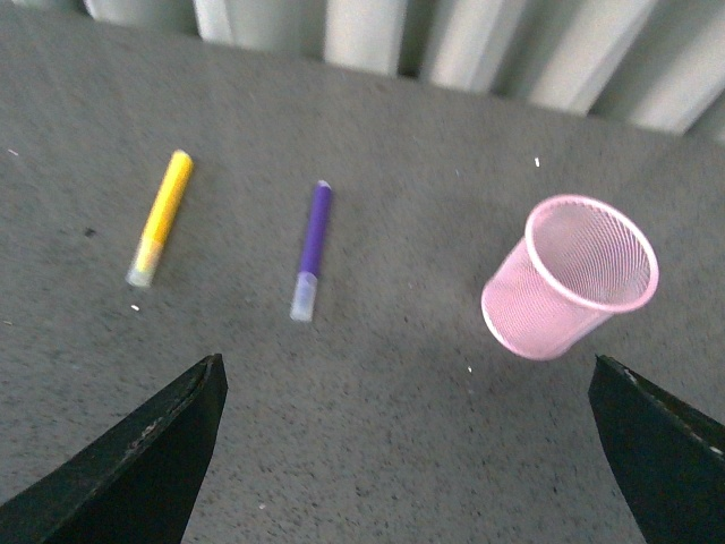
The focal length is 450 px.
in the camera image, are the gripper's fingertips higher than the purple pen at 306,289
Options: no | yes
no
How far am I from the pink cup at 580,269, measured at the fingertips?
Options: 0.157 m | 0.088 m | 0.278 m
0.278 m
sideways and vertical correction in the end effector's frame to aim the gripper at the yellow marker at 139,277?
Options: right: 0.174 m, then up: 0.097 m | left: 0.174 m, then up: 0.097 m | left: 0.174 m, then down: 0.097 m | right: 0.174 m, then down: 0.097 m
left: 0.174 m, then down: 0.097 m
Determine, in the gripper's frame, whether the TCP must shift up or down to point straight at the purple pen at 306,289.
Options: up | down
down
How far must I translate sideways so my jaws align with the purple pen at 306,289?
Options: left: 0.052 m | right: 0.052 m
left: 0.052 m
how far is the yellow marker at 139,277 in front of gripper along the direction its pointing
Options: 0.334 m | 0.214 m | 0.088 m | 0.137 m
0.214 m
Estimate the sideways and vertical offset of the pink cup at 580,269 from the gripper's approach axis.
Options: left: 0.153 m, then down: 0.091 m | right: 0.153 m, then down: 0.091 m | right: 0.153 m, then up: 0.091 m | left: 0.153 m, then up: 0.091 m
right: 0.153 m, then down: 0.091 m
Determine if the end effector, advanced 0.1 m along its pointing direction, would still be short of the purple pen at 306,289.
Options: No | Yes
Yes
